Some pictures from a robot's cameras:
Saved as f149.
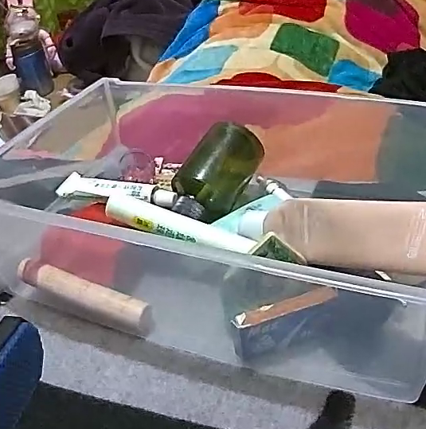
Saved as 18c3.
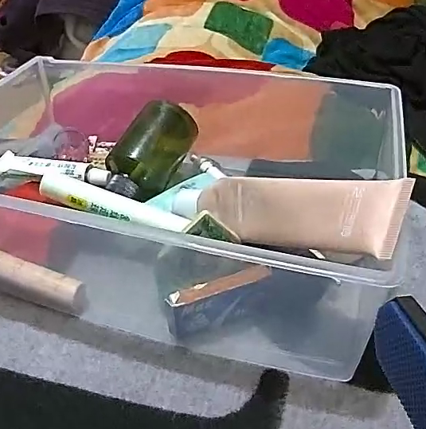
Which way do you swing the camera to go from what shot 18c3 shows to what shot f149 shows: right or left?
left
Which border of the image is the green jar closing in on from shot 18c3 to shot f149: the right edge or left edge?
right edge
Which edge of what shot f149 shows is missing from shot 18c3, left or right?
left
